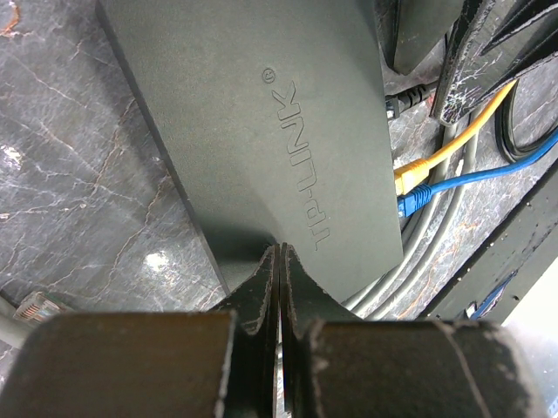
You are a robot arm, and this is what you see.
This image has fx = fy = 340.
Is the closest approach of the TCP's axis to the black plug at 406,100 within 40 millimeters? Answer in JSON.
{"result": false}
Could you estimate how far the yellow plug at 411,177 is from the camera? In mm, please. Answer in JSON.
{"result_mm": 190}
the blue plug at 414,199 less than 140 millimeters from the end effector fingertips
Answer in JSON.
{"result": true}
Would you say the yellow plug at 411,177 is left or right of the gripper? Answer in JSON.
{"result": "right"}
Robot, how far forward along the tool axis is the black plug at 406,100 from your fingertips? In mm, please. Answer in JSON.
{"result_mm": 71}
